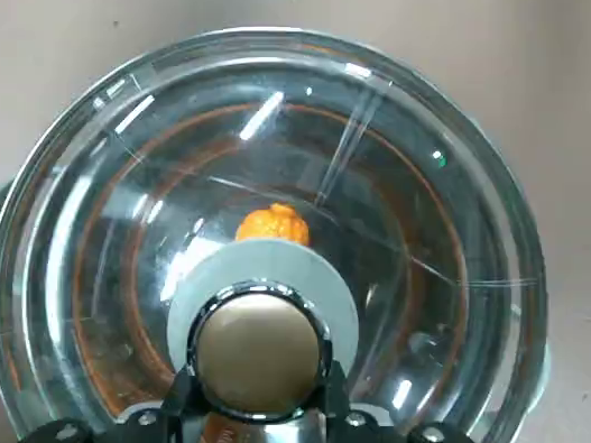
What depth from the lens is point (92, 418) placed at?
0.644 feet

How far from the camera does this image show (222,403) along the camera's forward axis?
0.131 meters

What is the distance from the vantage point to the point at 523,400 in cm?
18.1

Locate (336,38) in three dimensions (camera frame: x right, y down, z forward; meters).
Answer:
(0.017, -0.075, 0.181)

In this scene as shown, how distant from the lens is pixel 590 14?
0.356 m

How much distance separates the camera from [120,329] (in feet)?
0.695

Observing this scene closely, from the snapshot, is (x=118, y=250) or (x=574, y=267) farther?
(x=574, y=267)

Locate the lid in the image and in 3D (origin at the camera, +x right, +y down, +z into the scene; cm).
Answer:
(411, 192), at (5.5, -1.4, 20.8)

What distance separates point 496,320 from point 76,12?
0.365 meters

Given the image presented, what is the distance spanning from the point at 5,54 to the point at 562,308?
0.486m

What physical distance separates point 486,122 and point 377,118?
19.3 centimetres

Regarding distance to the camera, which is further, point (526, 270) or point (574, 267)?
point (574, 267)

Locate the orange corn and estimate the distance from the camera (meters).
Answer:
(271, 224), 0.225 meters

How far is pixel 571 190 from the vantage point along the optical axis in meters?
0.352

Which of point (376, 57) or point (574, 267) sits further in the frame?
point (574, 267)

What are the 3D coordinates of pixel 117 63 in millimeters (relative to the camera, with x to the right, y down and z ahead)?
(-140, -124, 342)

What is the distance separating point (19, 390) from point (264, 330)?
0.411 ft

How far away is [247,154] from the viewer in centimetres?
21.8

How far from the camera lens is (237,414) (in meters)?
0.131
